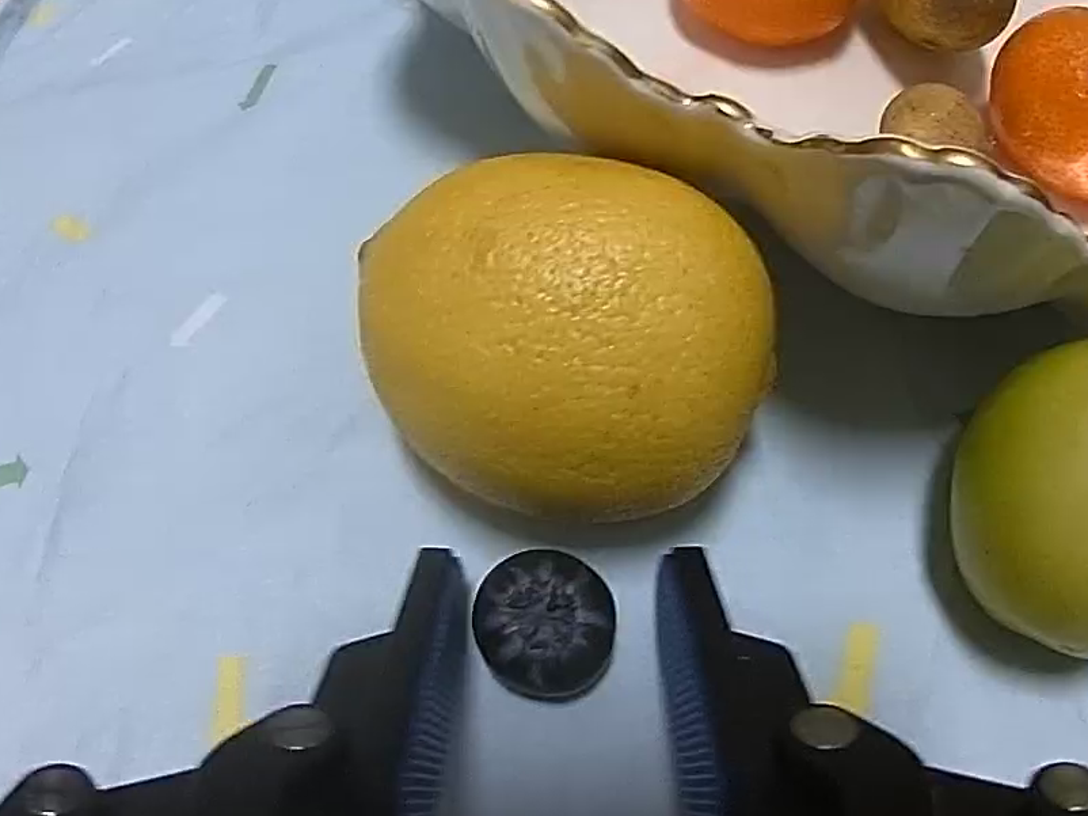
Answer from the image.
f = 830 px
Input: Now determine: the cloth at column 96, row 489 or the lemon at column 565, row 323, which is farther from the camera?
Output: The cloth.
Input: The lemon at column 565, row 323: how wide?
Output: 55 mm.
